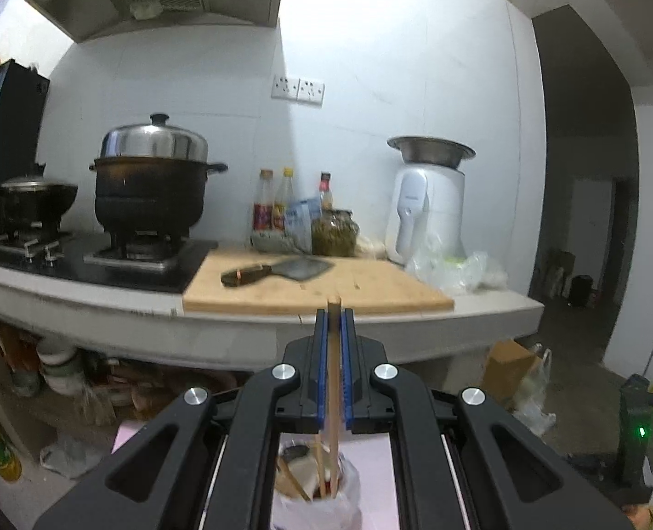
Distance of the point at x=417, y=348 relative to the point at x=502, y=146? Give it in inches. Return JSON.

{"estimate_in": 44.8}

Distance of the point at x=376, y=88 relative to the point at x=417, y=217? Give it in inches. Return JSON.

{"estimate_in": 21.4}

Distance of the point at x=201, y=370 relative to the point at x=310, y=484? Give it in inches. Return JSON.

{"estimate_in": 20.9}

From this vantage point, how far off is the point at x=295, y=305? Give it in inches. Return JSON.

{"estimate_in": 15.4}

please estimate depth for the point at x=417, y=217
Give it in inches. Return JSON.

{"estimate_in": 27.7}

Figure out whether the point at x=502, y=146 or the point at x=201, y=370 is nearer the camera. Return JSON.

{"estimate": "point at x=201, y=370"}

